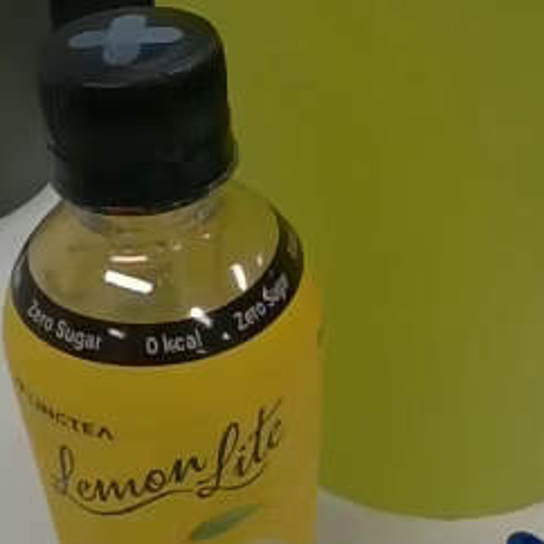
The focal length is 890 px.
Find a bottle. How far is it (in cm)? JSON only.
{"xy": [162, 358], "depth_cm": 14.7}
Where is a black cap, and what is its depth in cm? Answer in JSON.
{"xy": [136, 109], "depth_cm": 13.1}
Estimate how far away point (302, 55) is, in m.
0.20
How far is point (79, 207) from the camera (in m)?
0.15
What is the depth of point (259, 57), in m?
0.21
